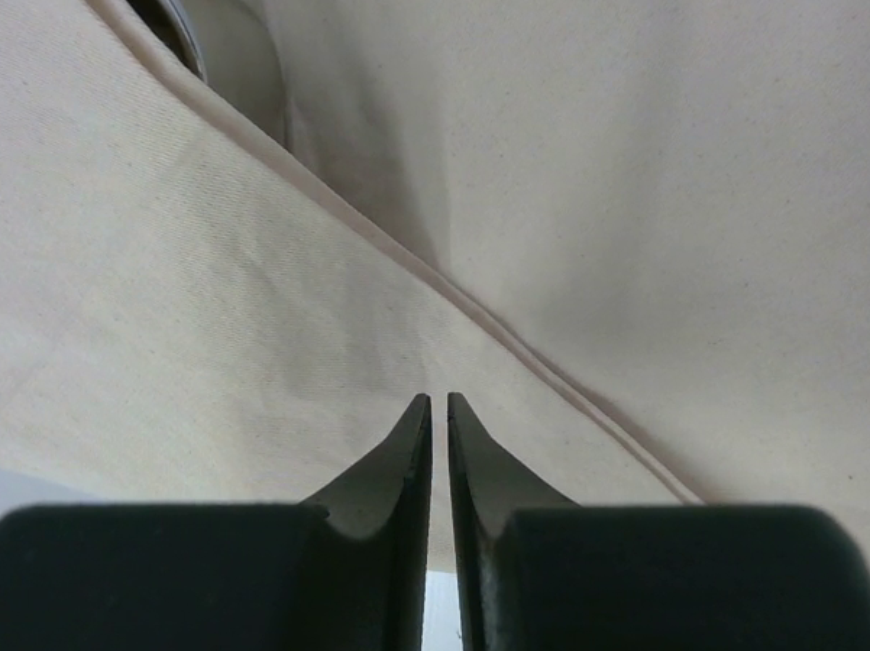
> Is the steel tray at column 227, row 51 less than 20 cm from where the fingers end?
Yes.
